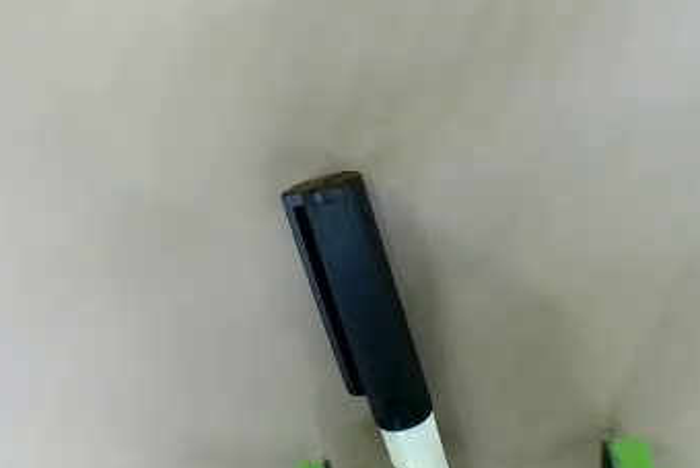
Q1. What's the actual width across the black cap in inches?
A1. 0.6 inches

